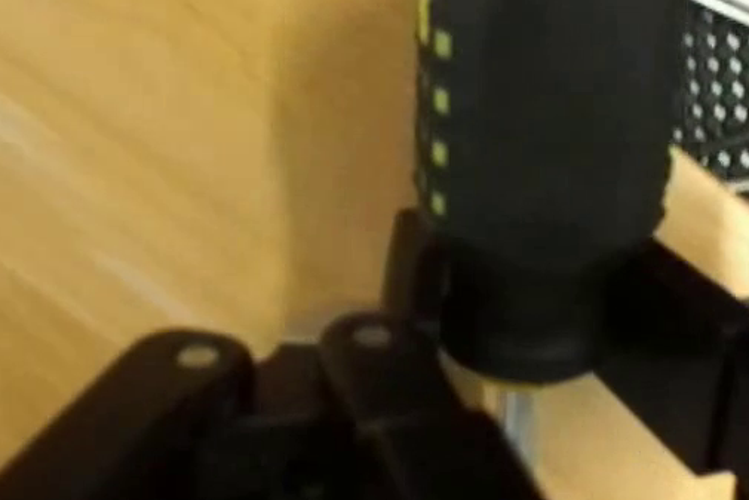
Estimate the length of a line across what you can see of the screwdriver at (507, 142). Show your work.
Actual size ≈ 3.2 cm
Endpoints: (417, 138), (669, 151)
Apparent size = √((669 - 417)² + (151 - 138)²) = 252 px
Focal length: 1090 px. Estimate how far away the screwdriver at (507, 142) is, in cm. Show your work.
Distance from the camera = focal length · actual size / apparent size = 1090 · 3.2 / 252 = 13.8 cm
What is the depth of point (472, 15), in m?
0.131
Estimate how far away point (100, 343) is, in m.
0.169
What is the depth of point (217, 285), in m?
0.167
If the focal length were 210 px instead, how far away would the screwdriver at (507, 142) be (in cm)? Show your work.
Distance from the camera = focal length · actual size / apparent size = 210 · 3.2 / 252 = 2.7 cm
